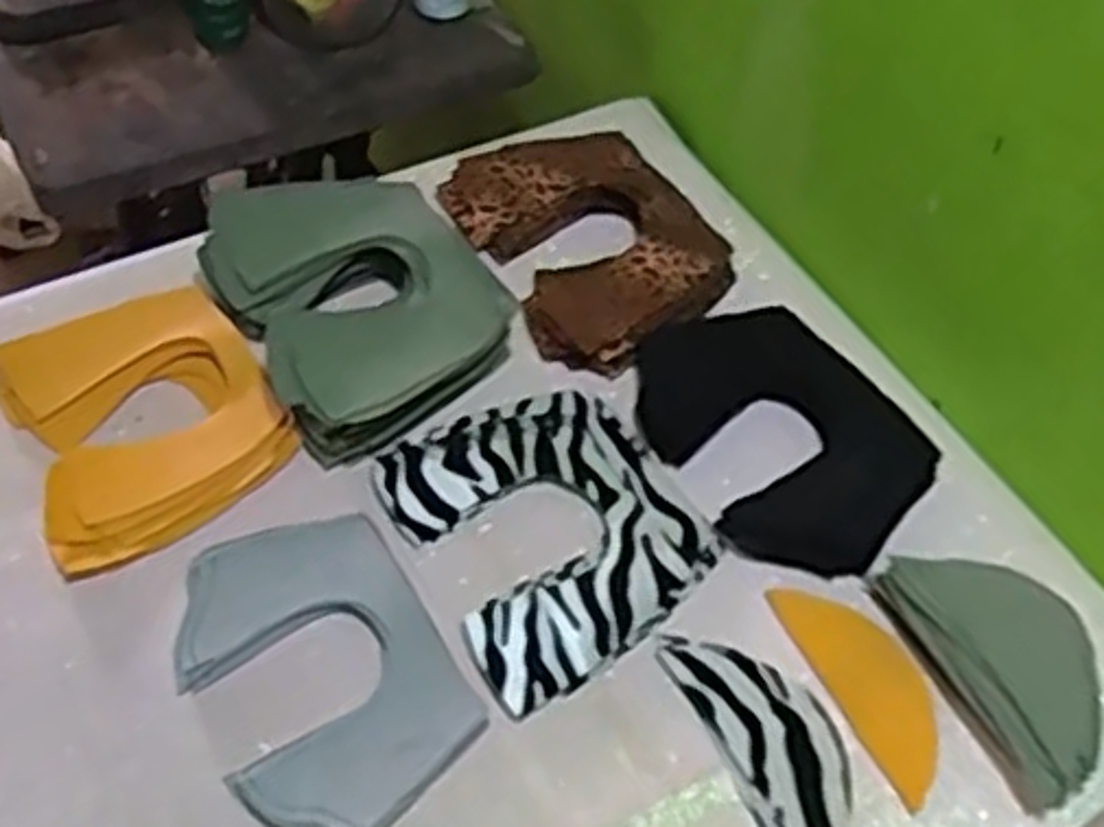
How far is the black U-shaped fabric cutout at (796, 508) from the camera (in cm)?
69.9
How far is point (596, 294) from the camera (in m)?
0.785
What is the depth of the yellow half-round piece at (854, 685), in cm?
61.6
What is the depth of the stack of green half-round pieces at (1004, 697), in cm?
60.2
